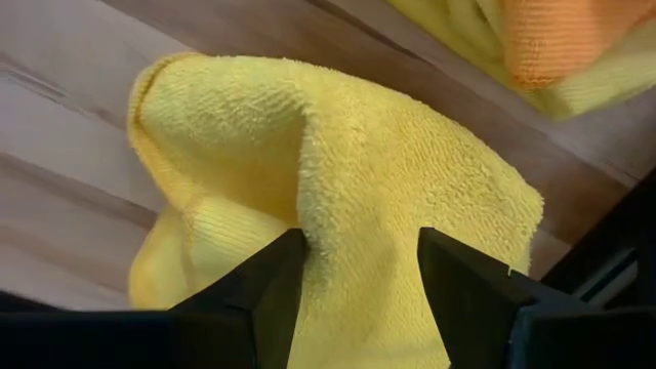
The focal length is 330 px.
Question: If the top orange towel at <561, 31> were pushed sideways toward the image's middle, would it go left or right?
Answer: left

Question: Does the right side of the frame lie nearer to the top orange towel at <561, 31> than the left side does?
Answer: yes

